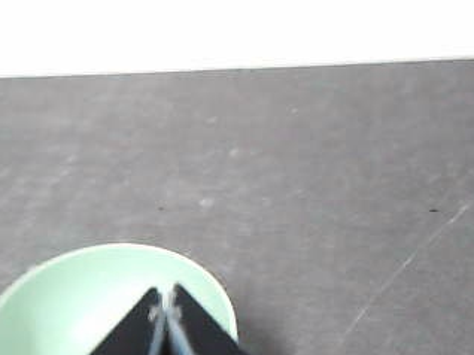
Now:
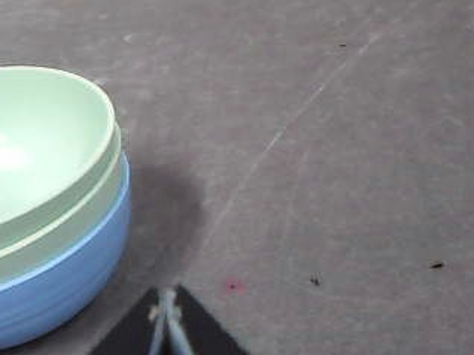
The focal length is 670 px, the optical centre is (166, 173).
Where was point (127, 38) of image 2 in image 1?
[232, 153]
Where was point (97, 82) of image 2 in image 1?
[203, 204]
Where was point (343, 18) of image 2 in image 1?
[437, 175]
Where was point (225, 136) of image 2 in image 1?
[316, 298]
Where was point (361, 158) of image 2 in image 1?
out of view
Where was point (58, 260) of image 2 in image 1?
out of view
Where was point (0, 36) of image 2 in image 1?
[117, 125]
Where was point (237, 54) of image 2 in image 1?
[334, 198]
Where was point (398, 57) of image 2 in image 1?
out of view
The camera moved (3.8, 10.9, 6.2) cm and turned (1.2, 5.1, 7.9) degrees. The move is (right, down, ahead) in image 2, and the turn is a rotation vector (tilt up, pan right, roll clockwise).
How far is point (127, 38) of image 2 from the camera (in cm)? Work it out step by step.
Same point in image 1: (232, 153)
Lens distortion: small
Corrected for the turn = (232, 153) rotated by (-1.2, -5.1, -7.9) degrees = (170, 162)
Disparity in y = 162 - 38 = 124 px
Pixels from centre = 162 - 173 = -11 px
Depth = (focal length * move down - pixels from centre * move ahead) / disparity = (670 * 10.9 - (-11) * 6.2) / 124 = (7303 - (-68.2)) / 124 = 7371.2 / 124 = 59.4 cm
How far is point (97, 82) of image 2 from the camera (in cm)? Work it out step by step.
Same point in image 1: (203, 204)
Lens distortion: small
Corrected for the turn = (203, 204) rotated by (-1.2, -5.1, -7.9) degrees = (148, 217)
Disparity in y = 217 - 82 = 135 px
Pixels from centre = 217 - 173 = 44 px
Depth = (focal length * move down - pixels from centre * move ahead) / disparity = (670 * 10.9 - 44 * 6.2) / 135 = (7303 - 272.8) / 135 = 7030.2 / 135 = 52.1 cm
